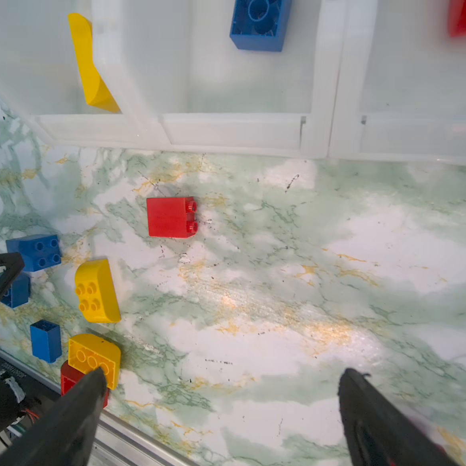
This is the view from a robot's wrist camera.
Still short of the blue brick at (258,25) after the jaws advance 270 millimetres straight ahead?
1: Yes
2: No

2

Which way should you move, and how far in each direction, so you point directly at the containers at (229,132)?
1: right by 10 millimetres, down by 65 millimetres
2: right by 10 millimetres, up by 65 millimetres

2

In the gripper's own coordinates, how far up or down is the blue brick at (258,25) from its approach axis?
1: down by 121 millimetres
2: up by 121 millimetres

2

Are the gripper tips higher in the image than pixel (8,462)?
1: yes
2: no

1

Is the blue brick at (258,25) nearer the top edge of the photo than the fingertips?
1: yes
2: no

1

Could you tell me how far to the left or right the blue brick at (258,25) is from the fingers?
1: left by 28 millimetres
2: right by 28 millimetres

2

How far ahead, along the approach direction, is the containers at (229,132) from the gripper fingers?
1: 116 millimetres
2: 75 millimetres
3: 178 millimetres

1

